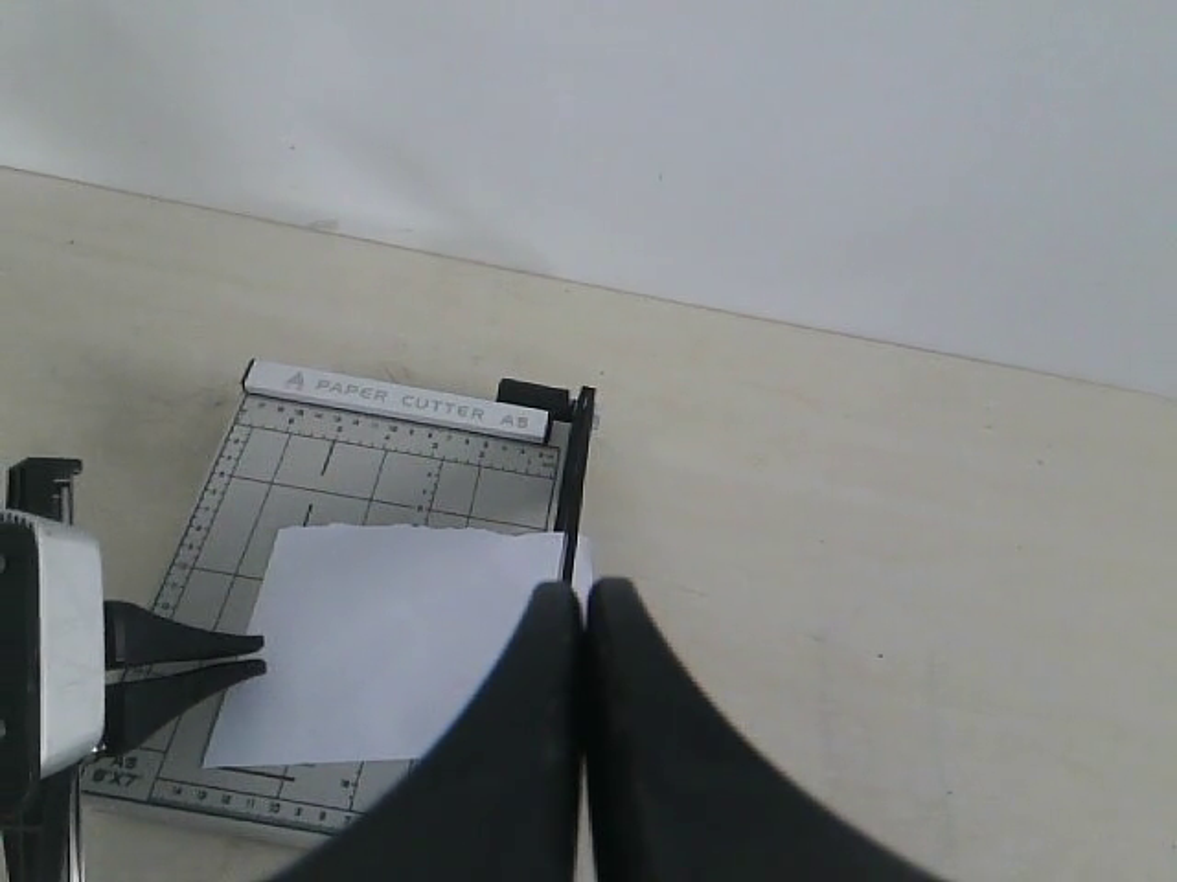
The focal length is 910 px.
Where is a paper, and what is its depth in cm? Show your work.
Position in the image: (387, 623)
Edges: (384, 528), (384, 757)
Apparent span = 757 - 528 = 229 px
True span ≈ 10.7 cm
Depth = focal length · true span / apparent span = 910 · 10.7 / 229 = 42.5 cm
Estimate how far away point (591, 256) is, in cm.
59.1
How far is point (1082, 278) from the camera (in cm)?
53.4
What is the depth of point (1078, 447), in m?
0.573
